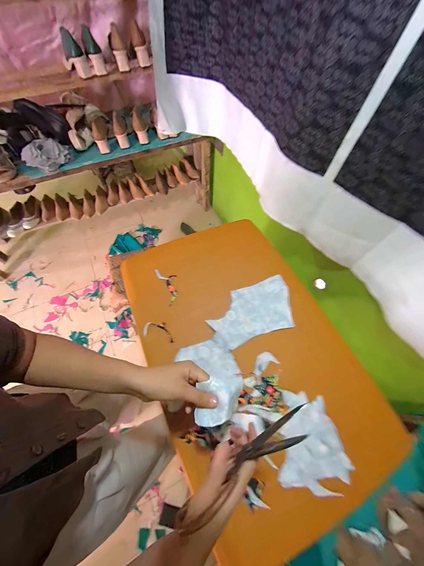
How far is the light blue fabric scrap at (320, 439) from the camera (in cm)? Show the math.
Edges: (317, 396), (317, 497)
Actual size ≈ 22.4 cm
Size in pixels = 497 − 396 = 101 px
Focal length ≈ 200 px
Depth = focal length × actual size / size in pixels = 200 × 22.4 / 101 = 44.4 cm
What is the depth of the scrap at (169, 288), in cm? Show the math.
Edges: (156, 269), (172, 303)
Actual size ≈ 11.1 cm
Size in pixels = √((172 − 156)² + (303 − 269)²) = 38 px
Depth = focal length × actual size / size in pixels = 200 × 11.1 / 38 = 58.4 cm
